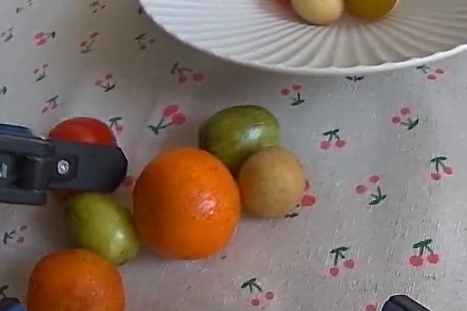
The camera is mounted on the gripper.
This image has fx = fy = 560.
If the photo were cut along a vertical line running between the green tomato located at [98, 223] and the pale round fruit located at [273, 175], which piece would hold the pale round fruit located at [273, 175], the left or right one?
right
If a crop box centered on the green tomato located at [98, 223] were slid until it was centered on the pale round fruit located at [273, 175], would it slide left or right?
right
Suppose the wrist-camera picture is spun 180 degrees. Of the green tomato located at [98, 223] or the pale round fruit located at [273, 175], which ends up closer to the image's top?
the green tomato
